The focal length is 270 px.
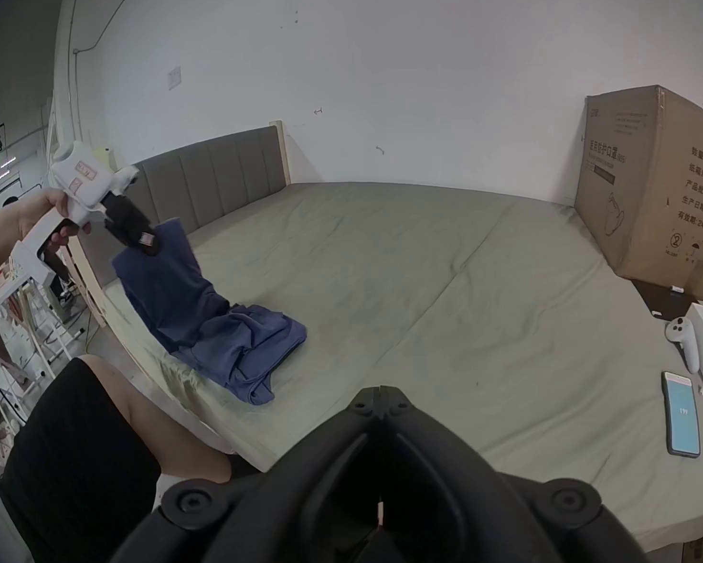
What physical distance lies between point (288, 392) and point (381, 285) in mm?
282

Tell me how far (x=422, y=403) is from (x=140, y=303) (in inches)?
16.79

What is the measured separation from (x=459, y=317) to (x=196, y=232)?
3.474 ft

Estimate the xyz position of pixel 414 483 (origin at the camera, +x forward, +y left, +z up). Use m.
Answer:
(0.065, -0.017, -0.060)

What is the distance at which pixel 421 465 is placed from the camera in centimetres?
6.2

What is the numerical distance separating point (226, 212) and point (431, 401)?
121.4cm

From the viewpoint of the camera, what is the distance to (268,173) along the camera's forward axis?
136.4 centimetres

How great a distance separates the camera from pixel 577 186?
33.54 inches

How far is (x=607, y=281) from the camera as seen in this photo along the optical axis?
45.7cm

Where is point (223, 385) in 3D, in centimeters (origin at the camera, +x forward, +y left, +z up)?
(34.9, 18.7, -14.8)

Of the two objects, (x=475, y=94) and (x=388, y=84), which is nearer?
(x=475, y=94)

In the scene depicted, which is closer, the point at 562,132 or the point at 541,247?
the point at 541,247

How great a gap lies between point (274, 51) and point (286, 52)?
9.1 cm

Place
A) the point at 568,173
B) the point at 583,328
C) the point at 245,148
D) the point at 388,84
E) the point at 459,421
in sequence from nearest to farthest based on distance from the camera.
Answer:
the point at 459,421
the point at 583,328
the point at 568,173
the point at 388,84
the point at 245,148

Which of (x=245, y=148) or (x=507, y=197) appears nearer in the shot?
(x=507, y=197)

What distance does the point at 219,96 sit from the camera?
143.9 centimetres

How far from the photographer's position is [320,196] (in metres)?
1.179

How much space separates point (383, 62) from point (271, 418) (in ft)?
4.472

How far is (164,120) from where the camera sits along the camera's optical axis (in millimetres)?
1795

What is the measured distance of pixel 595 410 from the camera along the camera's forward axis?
0.783 feet

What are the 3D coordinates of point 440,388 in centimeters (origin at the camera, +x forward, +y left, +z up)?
(33.2, -11.6, -14.4)

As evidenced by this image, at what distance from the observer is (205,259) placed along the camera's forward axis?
0.769 metres

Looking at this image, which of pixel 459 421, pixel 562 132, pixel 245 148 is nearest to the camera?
pixel 459 421
